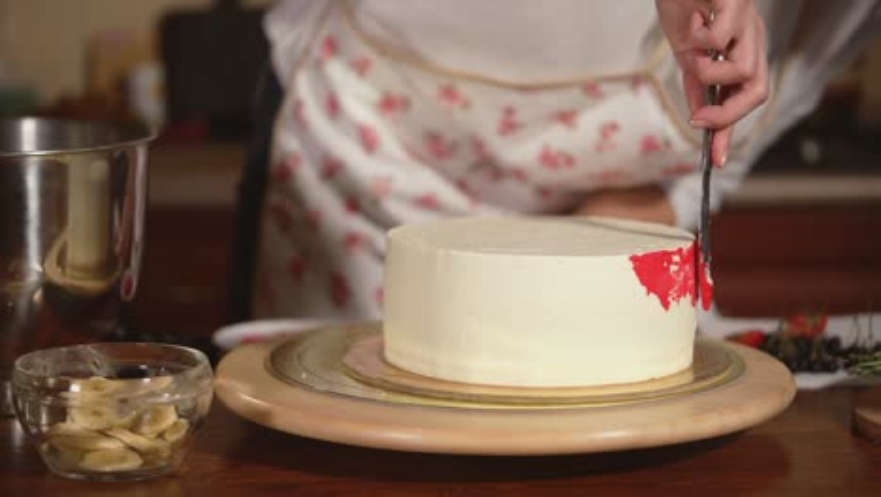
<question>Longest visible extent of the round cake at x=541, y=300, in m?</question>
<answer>Approx. 0.20m</answer>
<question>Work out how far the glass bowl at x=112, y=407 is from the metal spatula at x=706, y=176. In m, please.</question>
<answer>Approx. 0.43m</answer>
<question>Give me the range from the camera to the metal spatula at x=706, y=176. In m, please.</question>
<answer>Approx. 1.59m</answer>
